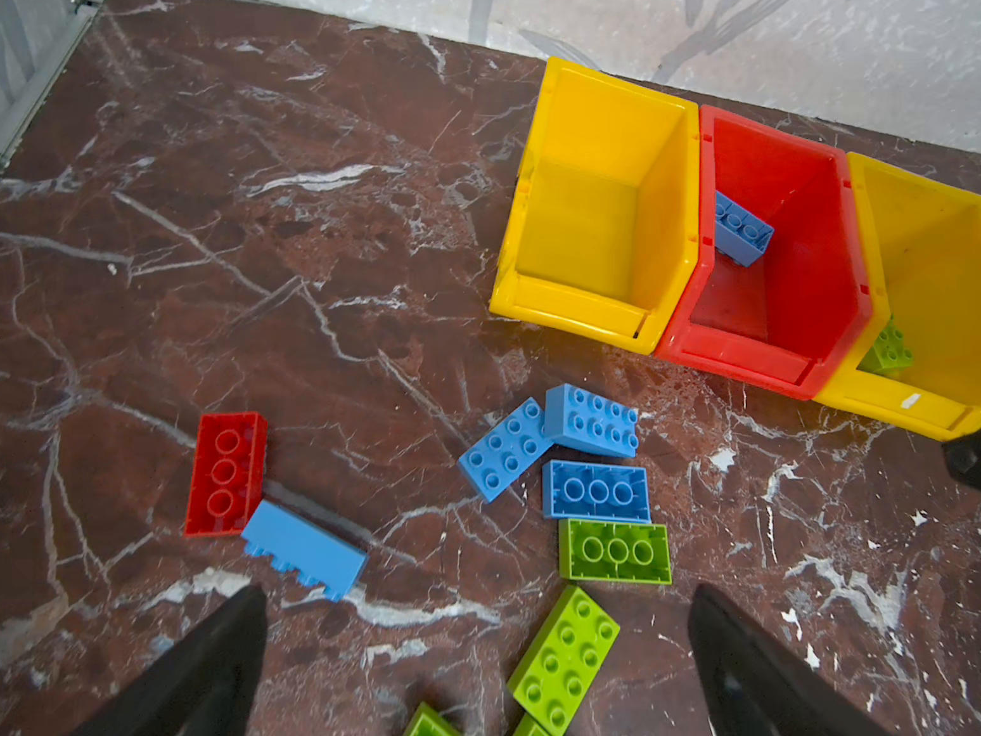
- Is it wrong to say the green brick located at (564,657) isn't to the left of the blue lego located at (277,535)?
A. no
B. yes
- A
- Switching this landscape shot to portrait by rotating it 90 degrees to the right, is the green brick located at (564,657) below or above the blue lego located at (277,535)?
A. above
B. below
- B
